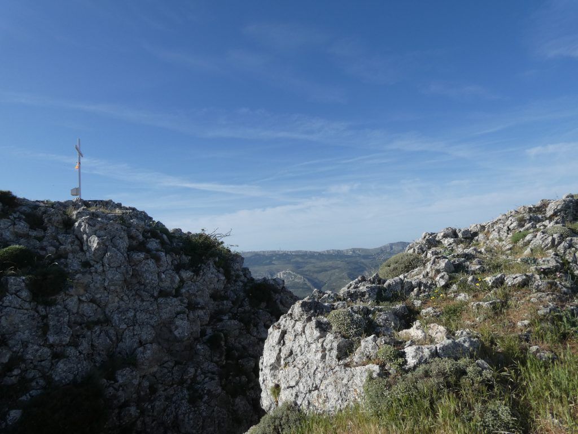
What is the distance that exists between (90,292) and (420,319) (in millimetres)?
16280

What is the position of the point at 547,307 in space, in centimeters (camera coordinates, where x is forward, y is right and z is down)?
(1020, 817, 286)

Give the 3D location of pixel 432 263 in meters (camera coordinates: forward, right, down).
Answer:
(16.12, 7.18, 2.33)

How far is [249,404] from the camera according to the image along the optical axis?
664 inches

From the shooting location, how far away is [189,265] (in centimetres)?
2117

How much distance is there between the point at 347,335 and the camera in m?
10.7

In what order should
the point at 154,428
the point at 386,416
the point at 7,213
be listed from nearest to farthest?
the point at 386,416 → the point at 154,428 → the point at 7,213

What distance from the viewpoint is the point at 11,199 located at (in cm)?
1928

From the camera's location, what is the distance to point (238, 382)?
17.4 metres

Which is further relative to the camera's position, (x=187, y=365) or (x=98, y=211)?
(x=98, y=211)

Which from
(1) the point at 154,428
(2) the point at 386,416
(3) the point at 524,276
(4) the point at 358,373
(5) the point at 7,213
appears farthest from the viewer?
(5) the point at 7,213

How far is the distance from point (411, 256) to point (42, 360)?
2093 centimetres

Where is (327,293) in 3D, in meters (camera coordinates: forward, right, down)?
(16.25, 1.95, 3.83)

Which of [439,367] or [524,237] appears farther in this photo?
[524,237]

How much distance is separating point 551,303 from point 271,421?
31.5 ft

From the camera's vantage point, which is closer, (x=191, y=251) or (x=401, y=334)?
(x=401, y=334)

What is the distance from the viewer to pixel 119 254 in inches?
733

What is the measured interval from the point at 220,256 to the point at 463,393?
18.1m

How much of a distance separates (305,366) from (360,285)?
691 centimetres

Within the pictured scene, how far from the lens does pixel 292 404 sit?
33.2 feet

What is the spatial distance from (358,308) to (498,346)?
450 cm

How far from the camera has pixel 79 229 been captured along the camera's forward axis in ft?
61.4

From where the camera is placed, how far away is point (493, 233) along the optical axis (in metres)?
20.3
